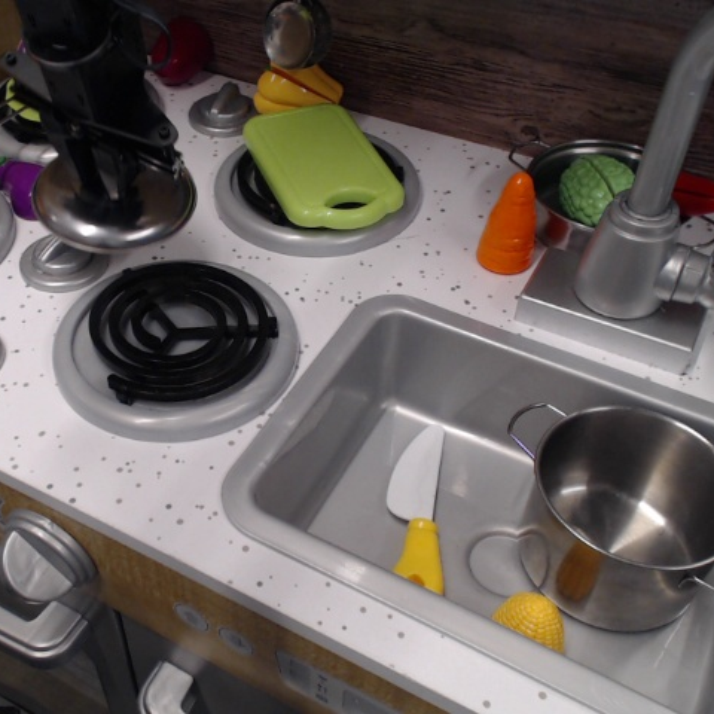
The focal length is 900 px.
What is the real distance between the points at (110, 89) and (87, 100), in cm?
1.5
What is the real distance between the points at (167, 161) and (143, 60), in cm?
5.0
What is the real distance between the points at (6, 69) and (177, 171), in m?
0.100
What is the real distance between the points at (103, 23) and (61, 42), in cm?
2.2
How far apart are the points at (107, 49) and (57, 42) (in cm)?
2.2
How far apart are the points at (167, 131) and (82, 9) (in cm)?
7.2
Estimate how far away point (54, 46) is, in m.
0.392
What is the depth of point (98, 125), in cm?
43.0
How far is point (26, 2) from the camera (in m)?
0.372
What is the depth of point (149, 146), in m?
0.447
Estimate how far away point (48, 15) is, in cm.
37.6
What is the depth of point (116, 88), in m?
0.428
